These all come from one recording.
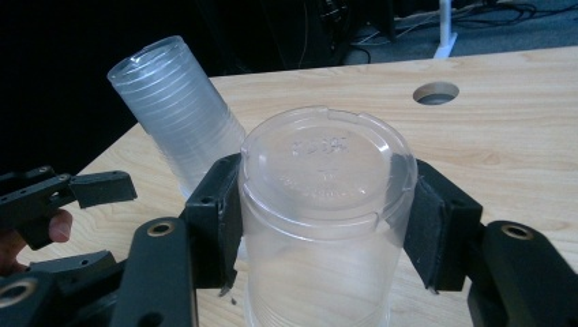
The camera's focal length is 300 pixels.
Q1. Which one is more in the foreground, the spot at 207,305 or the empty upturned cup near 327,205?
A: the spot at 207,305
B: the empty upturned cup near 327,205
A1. B

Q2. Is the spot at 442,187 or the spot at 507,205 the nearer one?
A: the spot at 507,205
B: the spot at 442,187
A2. B

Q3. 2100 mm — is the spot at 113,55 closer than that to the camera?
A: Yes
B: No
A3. A

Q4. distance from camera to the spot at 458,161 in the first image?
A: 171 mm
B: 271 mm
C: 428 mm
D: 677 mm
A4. B

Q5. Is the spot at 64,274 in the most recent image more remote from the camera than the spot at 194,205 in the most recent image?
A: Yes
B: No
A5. A

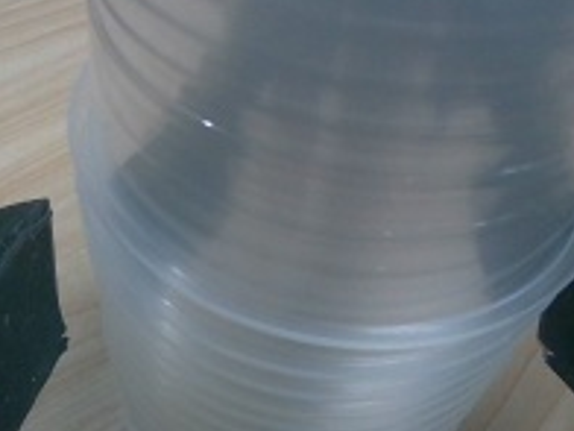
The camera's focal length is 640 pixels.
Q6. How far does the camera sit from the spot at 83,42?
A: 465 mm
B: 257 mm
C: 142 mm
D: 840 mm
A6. B

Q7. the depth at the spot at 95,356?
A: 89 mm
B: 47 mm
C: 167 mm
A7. C

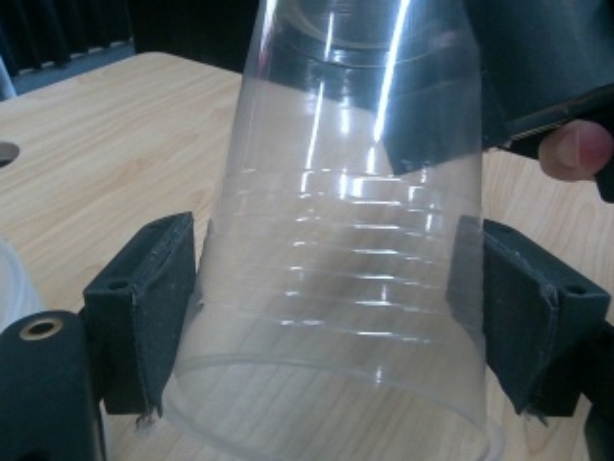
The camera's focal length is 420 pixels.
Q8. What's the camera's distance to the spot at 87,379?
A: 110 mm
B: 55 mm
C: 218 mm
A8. B

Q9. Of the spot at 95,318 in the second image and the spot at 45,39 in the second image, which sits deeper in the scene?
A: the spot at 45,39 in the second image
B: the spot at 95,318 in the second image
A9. A

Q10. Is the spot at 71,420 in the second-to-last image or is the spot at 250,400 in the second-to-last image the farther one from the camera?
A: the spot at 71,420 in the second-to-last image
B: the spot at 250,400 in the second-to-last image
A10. A

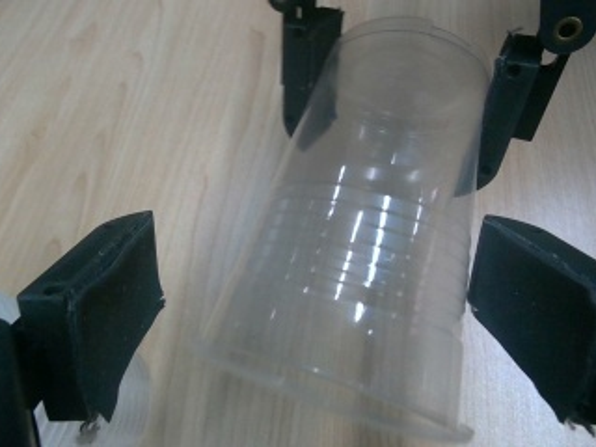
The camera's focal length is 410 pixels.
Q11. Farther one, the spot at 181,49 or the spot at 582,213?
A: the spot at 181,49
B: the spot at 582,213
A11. A

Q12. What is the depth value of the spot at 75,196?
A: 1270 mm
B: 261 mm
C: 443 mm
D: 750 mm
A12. B

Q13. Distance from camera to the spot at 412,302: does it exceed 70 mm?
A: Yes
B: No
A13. A

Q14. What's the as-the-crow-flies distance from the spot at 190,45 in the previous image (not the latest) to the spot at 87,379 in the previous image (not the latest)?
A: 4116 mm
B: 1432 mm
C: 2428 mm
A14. B

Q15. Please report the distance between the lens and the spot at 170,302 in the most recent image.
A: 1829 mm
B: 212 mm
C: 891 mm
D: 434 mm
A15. B

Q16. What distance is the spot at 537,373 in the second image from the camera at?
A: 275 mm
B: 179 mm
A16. B

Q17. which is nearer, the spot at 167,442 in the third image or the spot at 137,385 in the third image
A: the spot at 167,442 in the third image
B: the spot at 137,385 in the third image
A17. B

